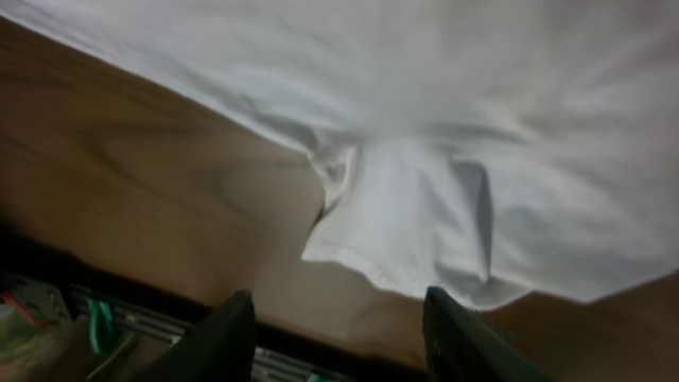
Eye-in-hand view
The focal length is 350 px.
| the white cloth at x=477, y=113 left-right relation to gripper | Right. |
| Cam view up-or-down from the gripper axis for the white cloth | Up. |
